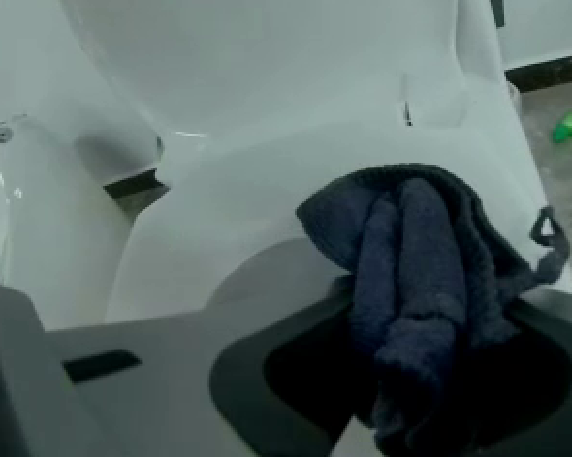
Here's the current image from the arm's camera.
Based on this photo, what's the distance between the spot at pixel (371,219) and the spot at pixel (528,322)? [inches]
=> approximately 2.4 inches
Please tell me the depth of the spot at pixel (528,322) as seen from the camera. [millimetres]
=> approximately 63 millimetres
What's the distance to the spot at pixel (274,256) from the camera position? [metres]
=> approximately 0.248 metres
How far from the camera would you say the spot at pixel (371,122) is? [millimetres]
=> approximately 194 millimetres
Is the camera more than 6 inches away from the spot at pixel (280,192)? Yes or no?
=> yes
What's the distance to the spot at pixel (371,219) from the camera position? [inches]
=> approximately 4.1 inches
